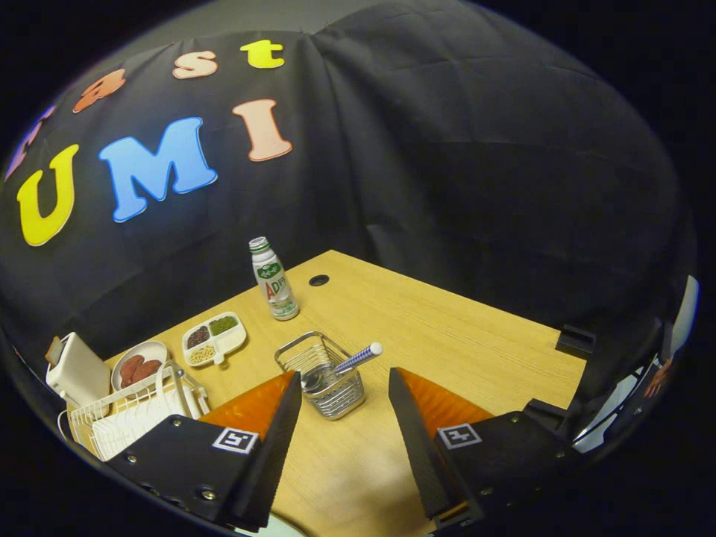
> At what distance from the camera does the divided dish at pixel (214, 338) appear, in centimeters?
43.7 cm
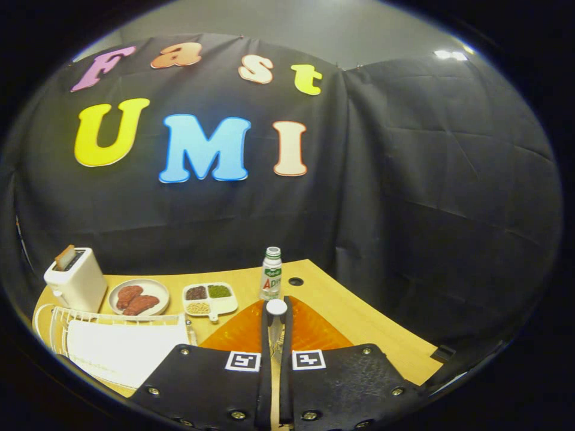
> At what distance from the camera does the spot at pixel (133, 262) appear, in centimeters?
58.3 cm
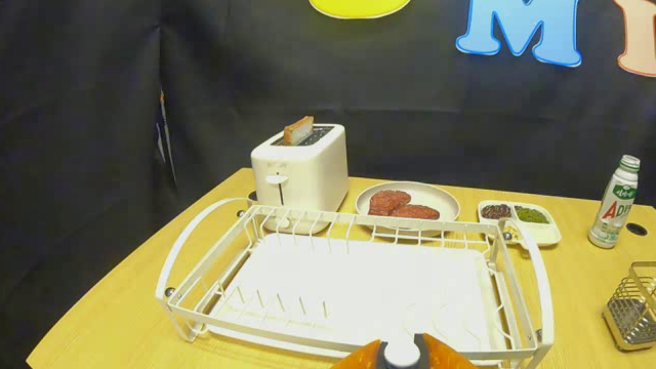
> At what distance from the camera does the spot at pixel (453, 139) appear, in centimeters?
83.1 cm
